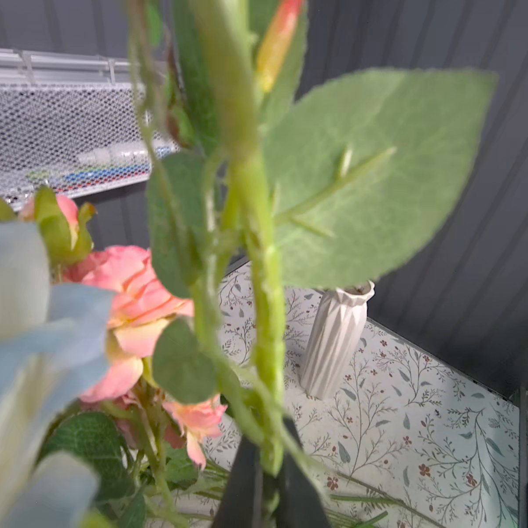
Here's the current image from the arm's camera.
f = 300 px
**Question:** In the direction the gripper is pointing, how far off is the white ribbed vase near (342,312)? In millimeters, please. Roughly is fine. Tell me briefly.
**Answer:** 319 mm or so.

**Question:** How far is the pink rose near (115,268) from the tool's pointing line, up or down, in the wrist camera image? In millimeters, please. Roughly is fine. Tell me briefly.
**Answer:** About 30 mm up.

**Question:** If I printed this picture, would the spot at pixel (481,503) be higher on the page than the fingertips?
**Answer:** No.

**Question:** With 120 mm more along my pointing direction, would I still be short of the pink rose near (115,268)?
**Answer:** No

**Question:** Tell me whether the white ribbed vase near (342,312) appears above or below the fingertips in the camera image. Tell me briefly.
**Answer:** The white ribbed vase near (342,312) appears above the fingertips in the camera image.

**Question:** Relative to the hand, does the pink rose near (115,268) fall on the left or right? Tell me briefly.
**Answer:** From what I can see, left.

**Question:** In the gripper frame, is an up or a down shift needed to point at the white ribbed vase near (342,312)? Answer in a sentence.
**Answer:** Shift down.

